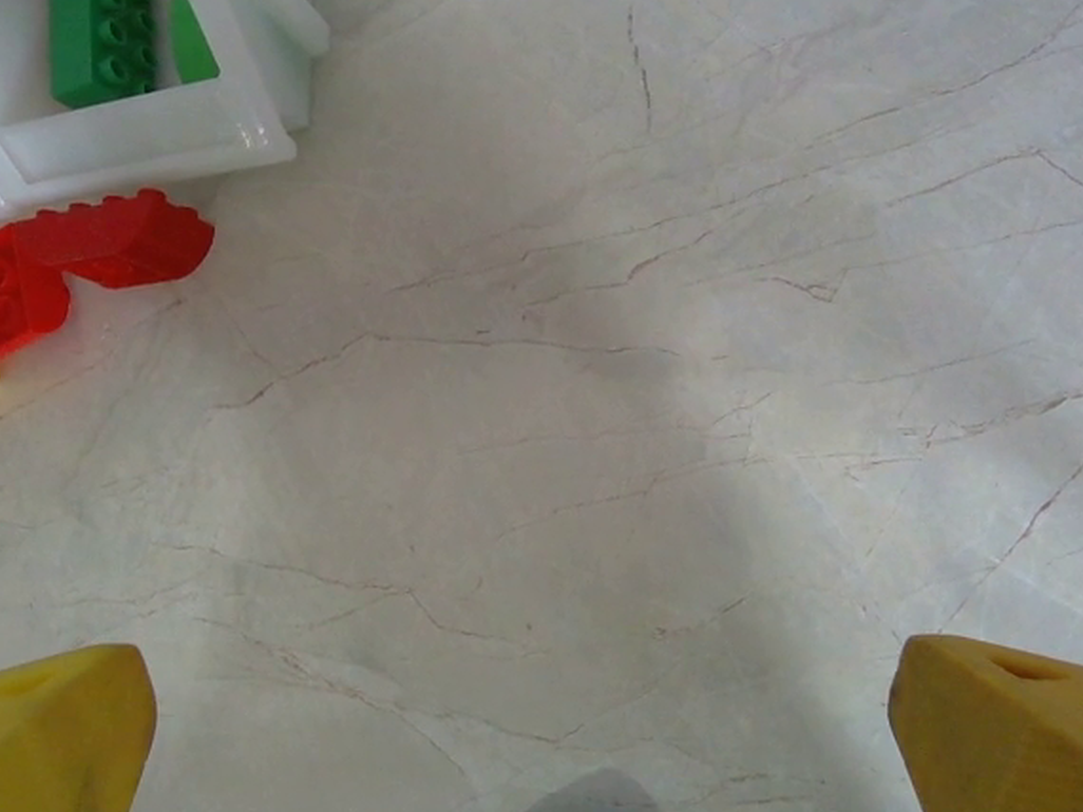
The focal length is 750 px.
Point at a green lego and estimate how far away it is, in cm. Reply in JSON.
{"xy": [101, 21], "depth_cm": 27.4}
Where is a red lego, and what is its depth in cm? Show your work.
Position in the image: (139, 240)
Opposite edges: (35, 260), (208, 224)
Size in pixels = √((208 - 35)² + (260 - 224)²) = 177 px
True size ≈ 6.1 cm
Distance from the camera = focal length × true size / size in pixels = 750 × 6.1 / 177 = 25.8 cm
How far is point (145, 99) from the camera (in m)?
0.24
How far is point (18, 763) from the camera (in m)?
0.07
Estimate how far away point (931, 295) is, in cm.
20.0
